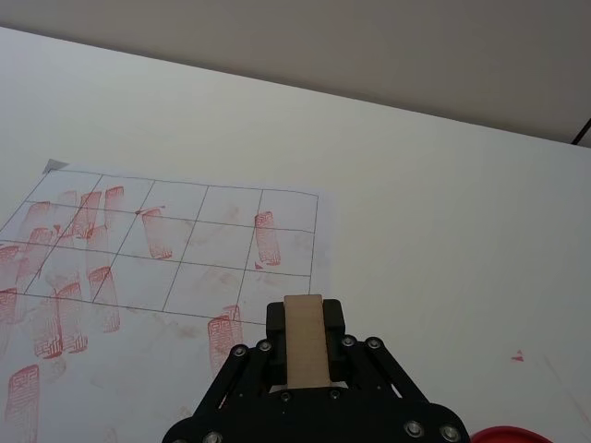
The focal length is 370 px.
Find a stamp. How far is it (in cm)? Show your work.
Pixel: (307, 354)
Endpoints: (285, 342), (326, 340)
Size in the image = √((326 - 285)² + (342 - 340)²) = 41 px
Actual size ≈ 1.8 cm
Depth = focal length · actual size / size in the image = 370 · 1.8 / 41 = 16.2 cm
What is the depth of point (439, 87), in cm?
33.6
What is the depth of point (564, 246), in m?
0.239
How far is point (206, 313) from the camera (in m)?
0.208
